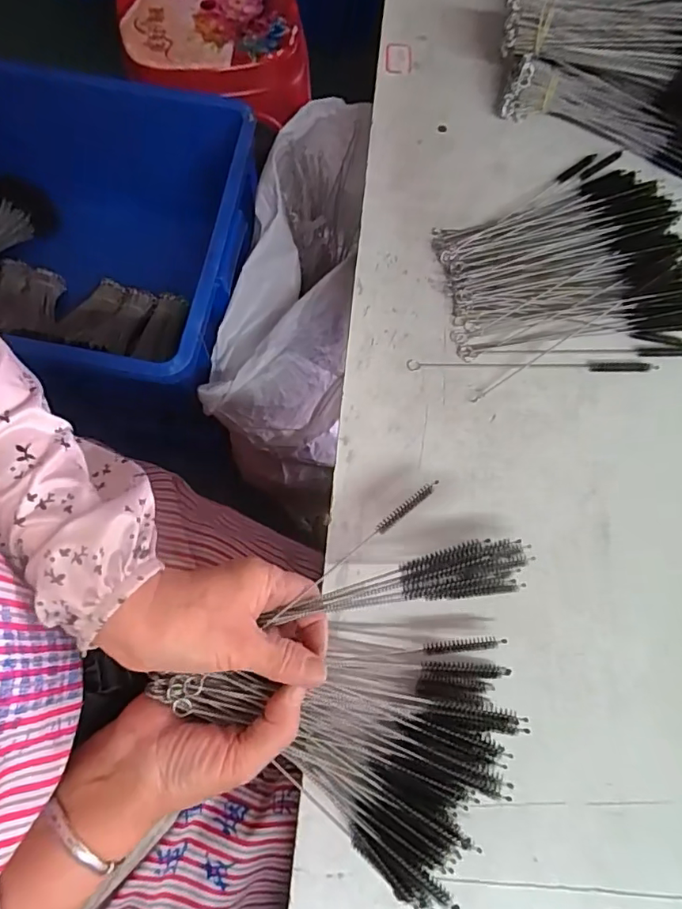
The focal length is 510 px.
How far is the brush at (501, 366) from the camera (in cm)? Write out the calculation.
Edges: (406, 366), (660, 367)
Actual span across the view ~ 20.1 cm
Span in pixels = sqrt((660 - 406)**2 + (367 - 366)**2) = 254 px
Depth = focal length * actual span / span in pixels = 510 * 20.1 / 254 = 40.4 cm
